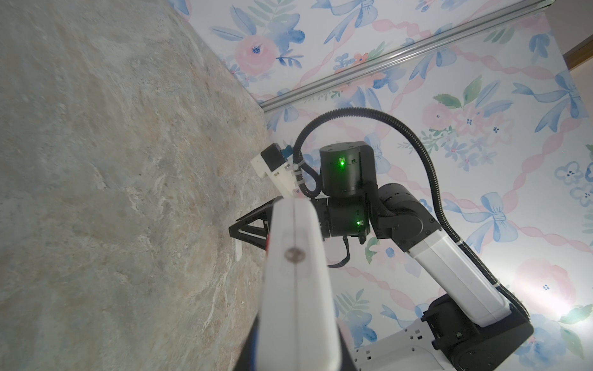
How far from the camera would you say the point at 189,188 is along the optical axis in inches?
12.87

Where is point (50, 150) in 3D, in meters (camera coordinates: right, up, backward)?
(-0.207, 0.028, -0.175)

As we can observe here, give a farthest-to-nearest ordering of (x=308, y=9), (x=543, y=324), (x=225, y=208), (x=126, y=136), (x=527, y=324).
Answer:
1. (x=543, y=324)
2. (x=308, y=9)
3. (x=225, y=208)
4. (x=527, y=324)
5. (x=126, y=136)

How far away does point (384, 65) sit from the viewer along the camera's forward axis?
29.86 inches

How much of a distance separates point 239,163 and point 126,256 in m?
0.325

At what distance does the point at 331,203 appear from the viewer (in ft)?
1.005

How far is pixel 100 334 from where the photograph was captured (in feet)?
0.580

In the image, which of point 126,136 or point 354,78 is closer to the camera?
point 126,136

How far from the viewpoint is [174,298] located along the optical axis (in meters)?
0.255

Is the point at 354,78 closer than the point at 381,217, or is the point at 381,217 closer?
the point at 381,217

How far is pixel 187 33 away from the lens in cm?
42.4

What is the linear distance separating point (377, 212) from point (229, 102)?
0.436 metres

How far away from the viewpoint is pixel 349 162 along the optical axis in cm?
27.6

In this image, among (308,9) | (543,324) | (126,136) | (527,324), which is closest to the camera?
(126,136)

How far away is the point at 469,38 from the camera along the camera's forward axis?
2.372 ft

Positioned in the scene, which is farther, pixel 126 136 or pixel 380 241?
pixel 380 241

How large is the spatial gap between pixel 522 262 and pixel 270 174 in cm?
80.7

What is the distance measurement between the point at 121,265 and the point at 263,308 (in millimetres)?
235

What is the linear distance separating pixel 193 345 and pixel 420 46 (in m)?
0.954

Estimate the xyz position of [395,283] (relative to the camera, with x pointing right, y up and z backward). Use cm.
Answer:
(33.0, -30.8, -71.5)

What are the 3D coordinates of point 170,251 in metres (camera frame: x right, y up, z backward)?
(-0.160, -0.078, -0.266)

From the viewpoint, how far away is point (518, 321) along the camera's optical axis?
0.891ft

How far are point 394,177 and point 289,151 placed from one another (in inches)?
21.80
